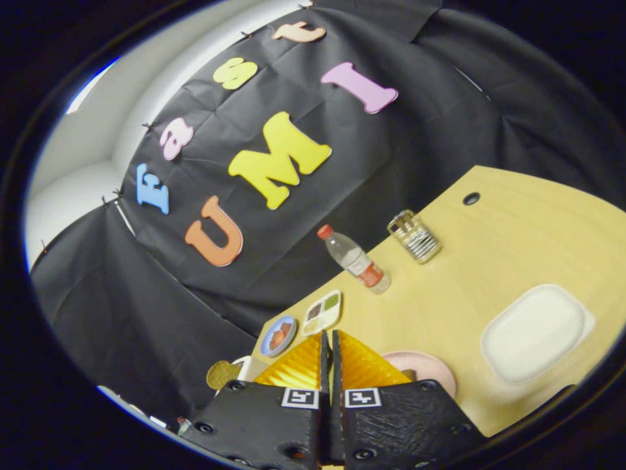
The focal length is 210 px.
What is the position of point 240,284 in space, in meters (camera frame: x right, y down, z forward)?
(-0.370, 0.281, 0.983)

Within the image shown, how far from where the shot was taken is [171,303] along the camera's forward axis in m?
0.871

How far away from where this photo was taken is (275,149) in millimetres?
774

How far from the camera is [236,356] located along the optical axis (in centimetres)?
89.1

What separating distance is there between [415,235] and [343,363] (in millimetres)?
404

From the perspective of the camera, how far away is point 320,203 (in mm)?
826

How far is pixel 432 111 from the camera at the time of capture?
1.904 feet

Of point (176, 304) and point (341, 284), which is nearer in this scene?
point (341, 284)

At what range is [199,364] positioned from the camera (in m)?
0.740

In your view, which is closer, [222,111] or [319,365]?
[319,365]

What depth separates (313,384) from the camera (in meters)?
0.073

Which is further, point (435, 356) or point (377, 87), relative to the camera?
point (377, 87)

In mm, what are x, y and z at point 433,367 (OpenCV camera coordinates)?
(160, 213, 197)

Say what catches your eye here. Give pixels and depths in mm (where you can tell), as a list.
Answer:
- small white compartment tray (322, 312): 611 mm
- wooden table (503, 235): 282 mm
- large bare white tray (535, 333)
- ribbed glass jar (414, 235)
- red cap (325, 232): 454 mm
- pink plate (431, 369): 197 mm

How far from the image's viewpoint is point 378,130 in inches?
26.36

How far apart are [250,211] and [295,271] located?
366 mm

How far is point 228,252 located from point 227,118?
717mm

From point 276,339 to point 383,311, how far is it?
1.422 ft
